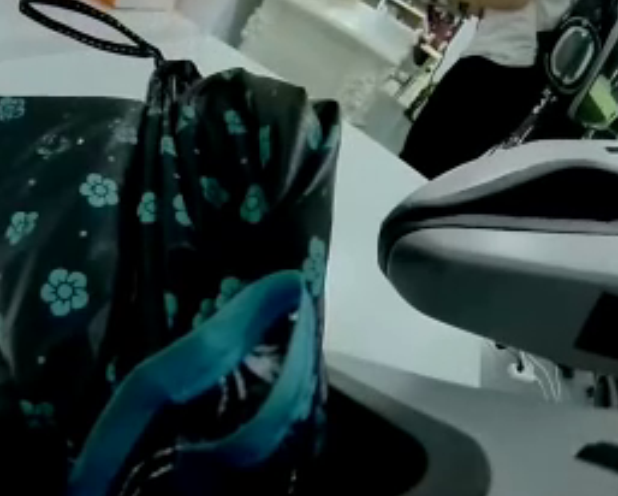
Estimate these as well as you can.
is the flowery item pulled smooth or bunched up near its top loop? It's bunched up and gathered near the loop.
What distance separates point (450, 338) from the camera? Maybe 11.5 inches.
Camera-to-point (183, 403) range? Approximately 2.7 inches.
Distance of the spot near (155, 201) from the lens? Looks like 3.0 inches.
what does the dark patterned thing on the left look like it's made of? It looks like thin, slightly shiny fabric.
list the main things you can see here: A dark item with teal flowers and a teal strap, grey gripper parts, a white surface, and part of a person in dark bottoms in the background.
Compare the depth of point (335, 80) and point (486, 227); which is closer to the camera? Pretty sure it's point (486, 227).
